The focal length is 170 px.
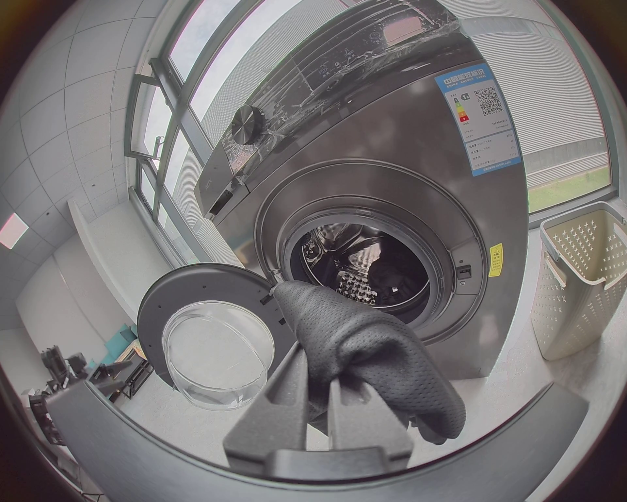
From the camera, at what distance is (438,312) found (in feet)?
0.83

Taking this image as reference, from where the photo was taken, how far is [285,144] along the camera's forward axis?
20.4cm

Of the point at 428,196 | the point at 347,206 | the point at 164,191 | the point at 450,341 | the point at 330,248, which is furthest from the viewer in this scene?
the point at 164,191

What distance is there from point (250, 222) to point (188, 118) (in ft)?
5.42

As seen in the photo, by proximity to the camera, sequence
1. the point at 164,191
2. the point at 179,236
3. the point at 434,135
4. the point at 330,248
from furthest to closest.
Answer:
1. the point at 179,236
2. the point at 164,191
3. the point at 330,248
4. the point at 434,135

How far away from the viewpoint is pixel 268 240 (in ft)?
1.16

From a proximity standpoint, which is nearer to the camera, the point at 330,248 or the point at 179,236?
the point at 330,248

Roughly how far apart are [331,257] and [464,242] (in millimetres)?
517

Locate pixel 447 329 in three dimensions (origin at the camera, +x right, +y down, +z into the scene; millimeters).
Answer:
(266, 157, 264)

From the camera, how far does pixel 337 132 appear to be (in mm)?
172

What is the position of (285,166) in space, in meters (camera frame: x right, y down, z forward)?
(-0.041, -0.120, 0.226)

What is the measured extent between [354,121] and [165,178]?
2.86m

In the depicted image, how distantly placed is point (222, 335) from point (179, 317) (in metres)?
0.11

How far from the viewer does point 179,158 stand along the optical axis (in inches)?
57.63

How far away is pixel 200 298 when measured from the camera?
333mm

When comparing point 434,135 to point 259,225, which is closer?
point 434,135

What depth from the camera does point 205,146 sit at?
114.7cm

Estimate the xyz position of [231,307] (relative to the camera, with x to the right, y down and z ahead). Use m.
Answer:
(-0.193, 0.133, 0.360)

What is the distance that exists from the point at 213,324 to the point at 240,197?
0.29 m

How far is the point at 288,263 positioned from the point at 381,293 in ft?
0.90

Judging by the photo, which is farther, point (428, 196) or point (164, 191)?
point (164, 191)

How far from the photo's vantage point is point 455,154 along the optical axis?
0.13 metres

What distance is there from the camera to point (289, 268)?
369 millimetres
